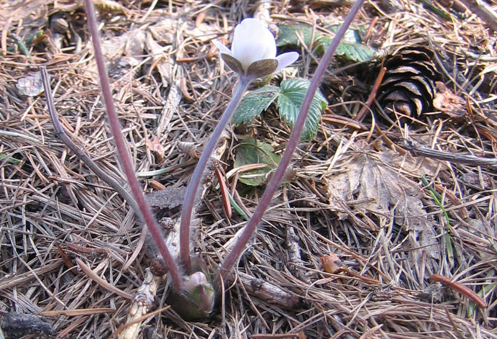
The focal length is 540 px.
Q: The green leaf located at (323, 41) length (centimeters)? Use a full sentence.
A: Along its longest axis, the green leaf located at (323, 41) measures 4.2cm.
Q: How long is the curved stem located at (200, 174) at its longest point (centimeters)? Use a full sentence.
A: The true length of the curved stem located at (200, 174), not its pixel size, is 6.1cm.
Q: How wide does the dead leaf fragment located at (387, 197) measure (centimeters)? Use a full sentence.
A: The physical width of the dead leaf fragment located at (387, 197) comes out to 4.9cm.
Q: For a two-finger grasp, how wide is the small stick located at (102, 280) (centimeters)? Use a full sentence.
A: The span of the small stick located at (102, 280) from edge to edge is 0.2cm.
